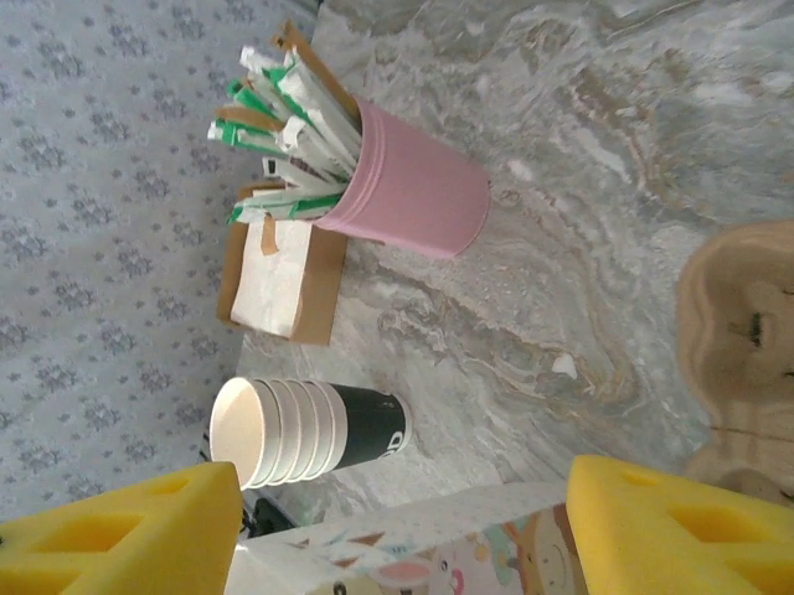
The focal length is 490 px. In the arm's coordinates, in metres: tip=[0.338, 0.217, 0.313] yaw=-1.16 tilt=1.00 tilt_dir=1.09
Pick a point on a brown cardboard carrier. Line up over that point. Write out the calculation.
Brown cardboard carrier: at (737, 279)
Spot straight below the gripper: (711, 444)
Offset right in the image ≈ 0.025 m
Offset up in the image ≈ 0.086 m
Image right, in the arm's axes = (cos(yaw), sin(yaw)) = (cos(-1.16), sin(-1.16)) = (0.399, -0.917)
Image up, in the arm's axes = (-sin(yaw), cos(yaw)) = (0.917, 0.399)
Move = offset right × image right + offset up × image up = 0.025 × (0.399, -0.917) + 0.086 × (0.917, 0.399) = (0.089, 0.011) m
Goal = tip + move = (0.338, 0.217) + (0.089, 0.011) = (0.427, 0.228) m
Length of the move = √(0.089² + 0.011²) = 0.090 m
Lined up already (within 0.02 m)? 0.090 ≥ 0.02, so no
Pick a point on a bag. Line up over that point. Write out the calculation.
Bag: at (494, 539)
Spot straight below the gripper: (711, 444)
Offset right in the image ≈ -0.071 m
Offset up in the image ≈ -0.039 m
Image right, in the arm's axes = (cos(yaw), sin(yaw)) = (cos(-1.16), sin(-1.16)) = (0.399, -0.917)
Image up, in the arm's axes = (-sin(yaw), cos(yaw)) = (0.917, 0.399)
Move = offset right × image right + offset up × image up = -0.071 × (0.399, -0.917) + (-0.039) × (0.917, 0.399) = (-0.064, 0.050) m
Goal = tip + move = (0.338, 0.217) + (-0.064, 0.050) = (0.274, 0.267) m
Length of the move = √((-0.064)² + 0.050²) = 0.081 m
Lined up already (within 0.02 m)? 0.081 ≥ 0.02, so no
